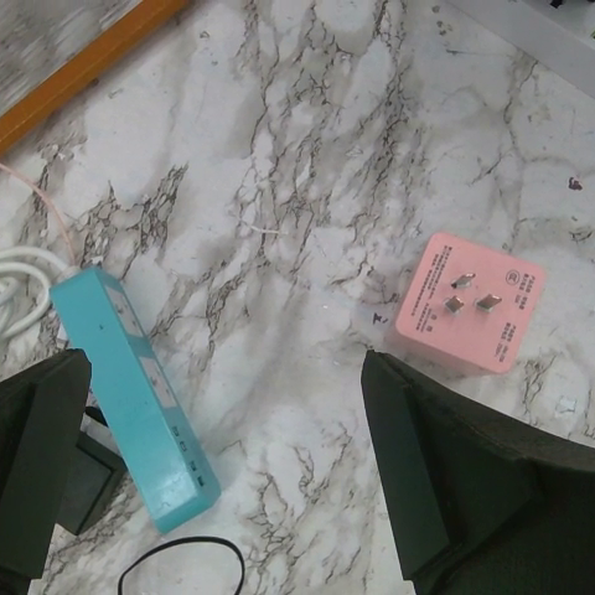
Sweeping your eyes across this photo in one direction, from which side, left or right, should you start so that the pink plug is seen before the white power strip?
left
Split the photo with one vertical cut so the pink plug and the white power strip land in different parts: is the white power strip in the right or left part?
right
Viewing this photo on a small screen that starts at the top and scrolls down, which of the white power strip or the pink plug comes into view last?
the pink plug
